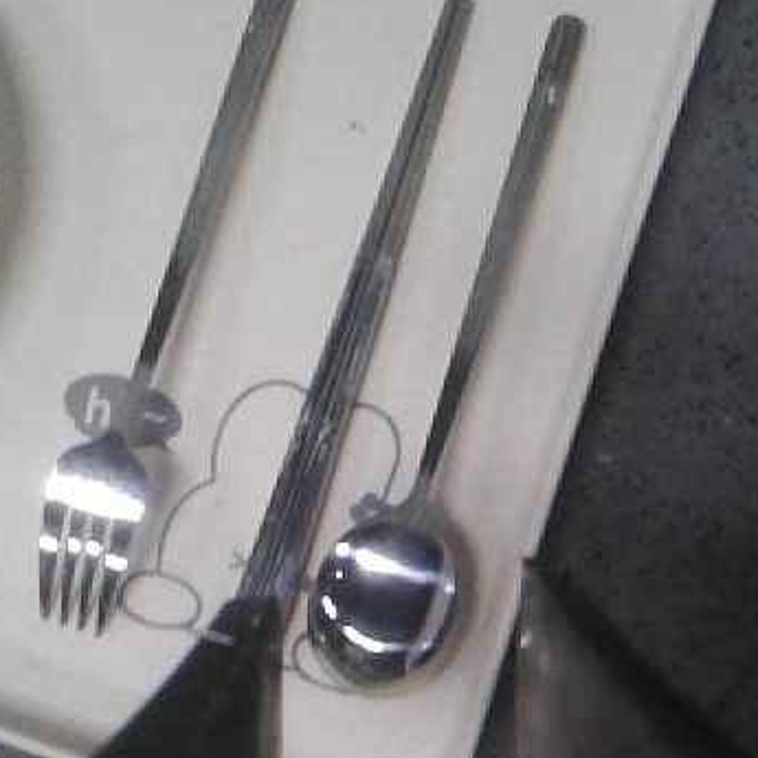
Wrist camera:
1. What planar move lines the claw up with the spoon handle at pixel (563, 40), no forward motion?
Right: 4.3cm, up: 5.3cm.
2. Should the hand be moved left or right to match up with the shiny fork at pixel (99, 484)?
Left.
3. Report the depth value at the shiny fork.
Approximately 28.0cm.
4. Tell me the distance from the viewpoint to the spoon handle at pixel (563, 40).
Approximately 28.9cm.
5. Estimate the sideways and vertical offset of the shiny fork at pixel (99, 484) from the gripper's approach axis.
Left: 7.8cm, down: 5.3cm.
